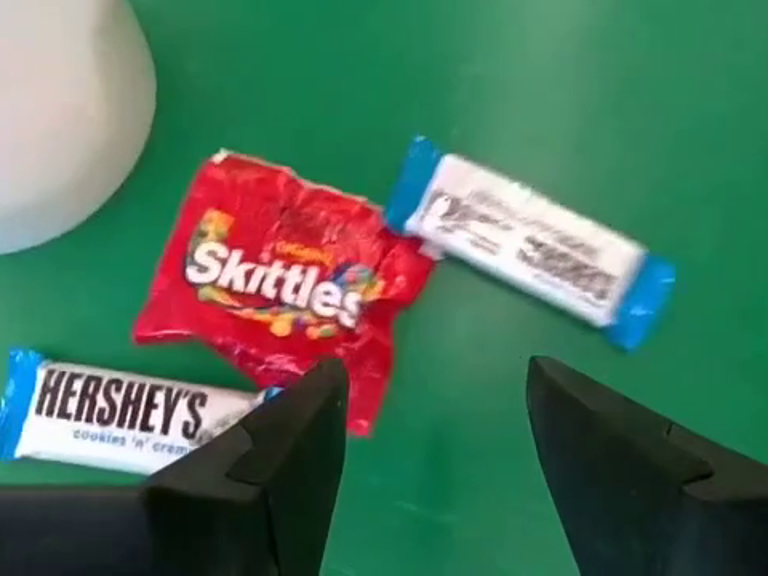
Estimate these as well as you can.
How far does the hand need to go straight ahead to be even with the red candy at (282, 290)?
2.1 in

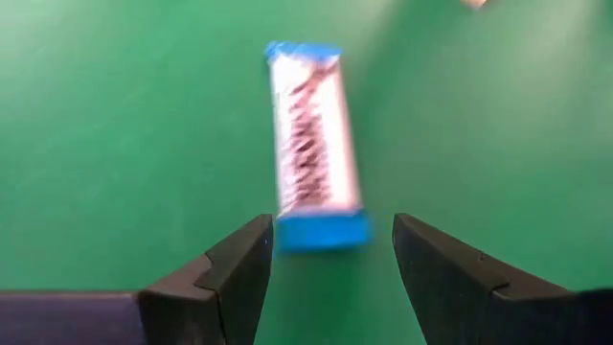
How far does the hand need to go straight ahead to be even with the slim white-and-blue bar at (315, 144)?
1.2 in

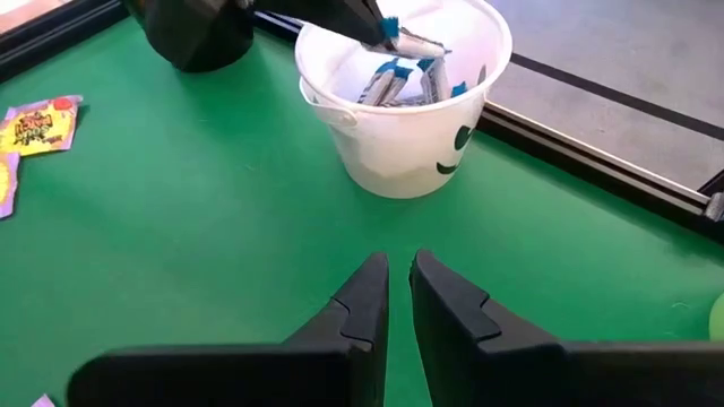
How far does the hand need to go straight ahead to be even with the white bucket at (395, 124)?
5.1 in

